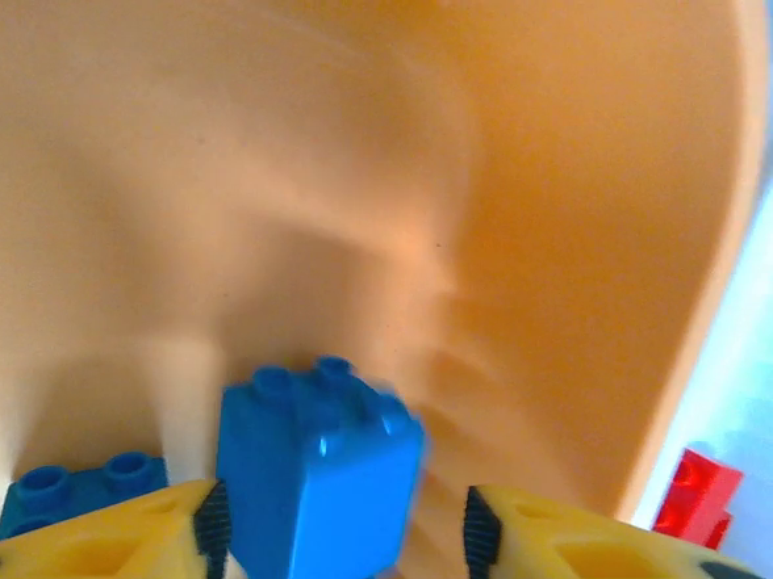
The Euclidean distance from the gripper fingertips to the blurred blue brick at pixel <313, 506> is 0.3 in.
